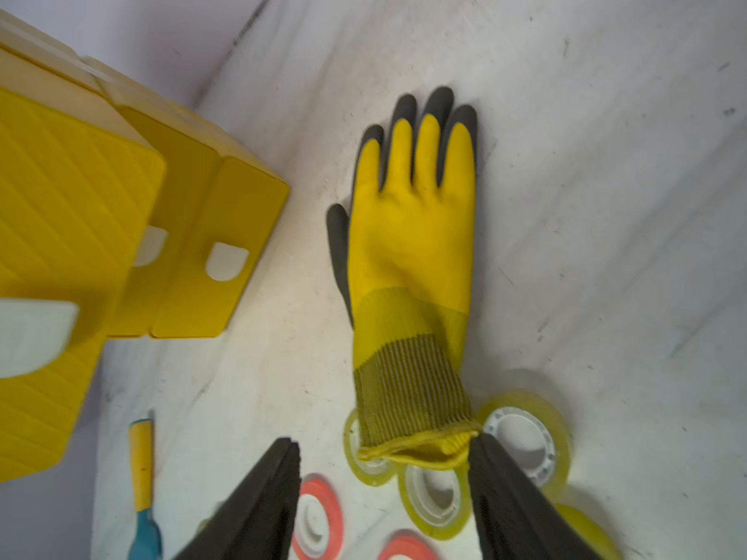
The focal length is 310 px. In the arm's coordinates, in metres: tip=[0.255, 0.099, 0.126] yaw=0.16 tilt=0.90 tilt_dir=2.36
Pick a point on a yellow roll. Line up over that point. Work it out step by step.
Yellow roll: at (518, 407)
Where the gripper would land: (491, 407)
Error right in the image ≈ 0.016 m
Error up in the image ≈ 0.003 m
Image right, in the arm's axes = (cos(yaw), sin(yaw)) = (cos(0.16), sin(0.16)) = (0.987, 0.159)
Image up, in the arm's axes = (-sin(yaw), cos(yaw)) = (-0.159, 0.987)
Move = error right × image right + error up × image up = 0.016 × (0.987, 0.159) + 0.003 × (-0.159, 0.987) = (0.015, 0.006) m
New position = tip + move = (0.255, 0.099) + (0.015, 0.006) = (0.270, 0.105) m
Length of the move = √(0.015² + 0.006²) = 0.016 m
Lined up before the move (within 0.02 m)? 0.016 < 0.02, so yes
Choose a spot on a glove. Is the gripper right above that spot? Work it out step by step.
Glove: at (403, 248)
Where the gripper would land: (491, 407)
Error right in the image ≈ -0.043 m
Error up in the image ≈ 0.089 m
Image right, in the arm's axes = (cos(yaw), sin(yaw)) = (cos(0.16), sin(0.16)) = (0.987, 0.159)
Image up, in the arm's axes = (-sin(yaw), cos(yaw)) = (-0.159, 0.987)
Move = error right × image right + error up × image up = -0.043 × (0.987, 0.159) + 0.089 × (-0.159, 0.987) = (-0.057, 0.081) m
New position = tip + move = (0.255, 0.099) + (-0.057, 0.081) = (0.198, 0.180) m
Length of the move = √((-0.057)² + 0.081²) = 0.099 m
Lined up (within 0.02 m)? 0.099 ≥ 0.02, so no
